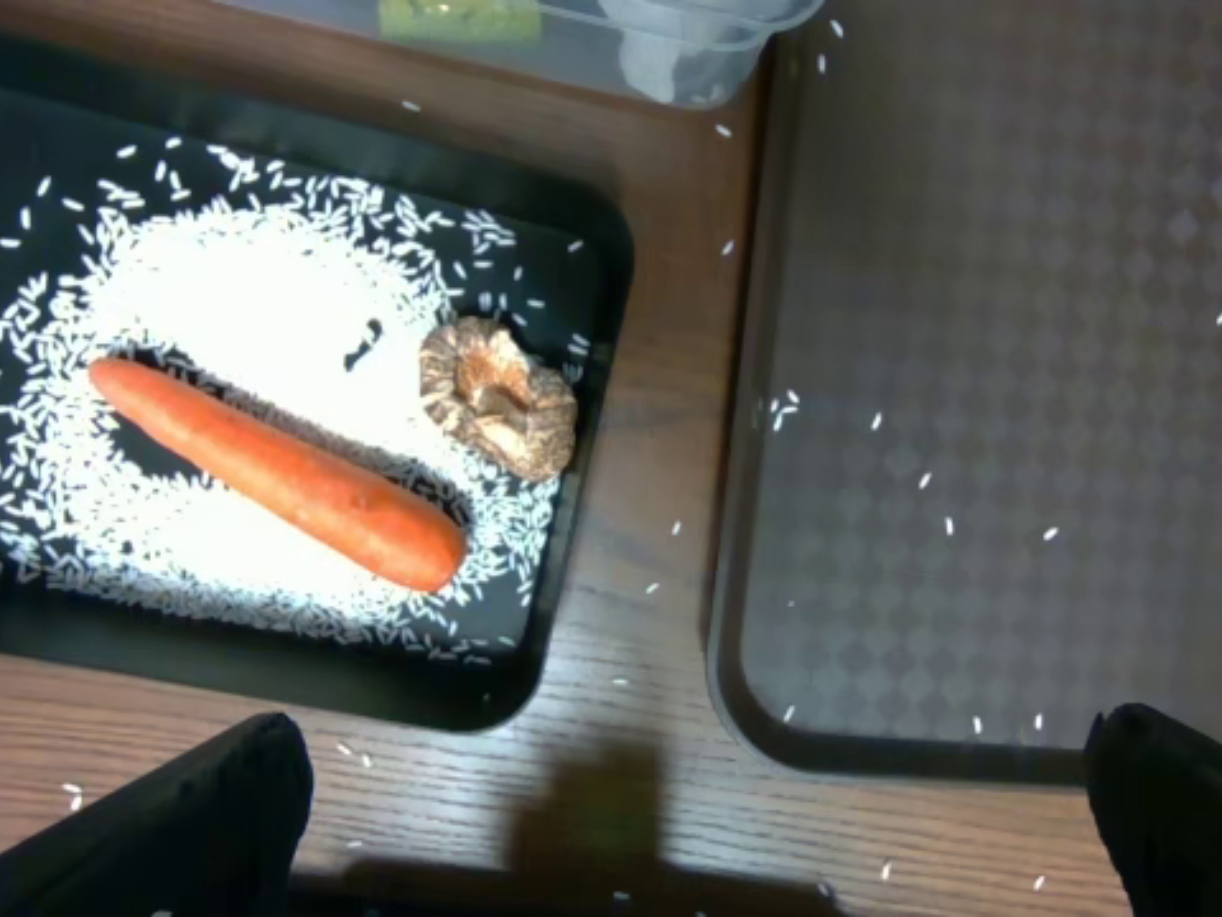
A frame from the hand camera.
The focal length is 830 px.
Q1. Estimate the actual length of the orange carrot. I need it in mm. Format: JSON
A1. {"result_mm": 140}

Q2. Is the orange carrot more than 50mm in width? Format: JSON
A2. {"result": false}

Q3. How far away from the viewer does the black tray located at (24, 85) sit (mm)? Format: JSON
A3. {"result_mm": 279}

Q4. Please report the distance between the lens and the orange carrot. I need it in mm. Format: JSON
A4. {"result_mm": 275}

